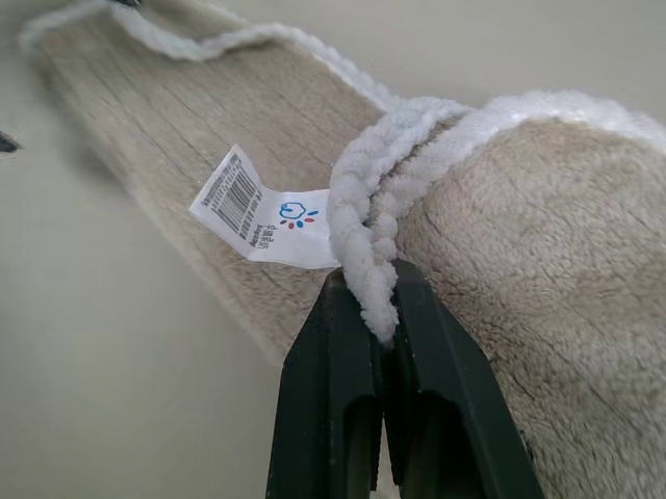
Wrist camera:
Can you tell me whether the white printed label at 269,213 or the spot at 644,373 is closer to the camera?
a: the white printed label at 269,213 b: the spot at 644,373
b
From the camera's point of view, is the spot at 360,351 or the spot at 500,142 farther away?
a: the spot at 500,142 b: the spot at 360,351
a
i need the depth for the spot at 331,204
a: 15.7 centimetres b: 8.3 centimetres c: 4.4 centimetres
b
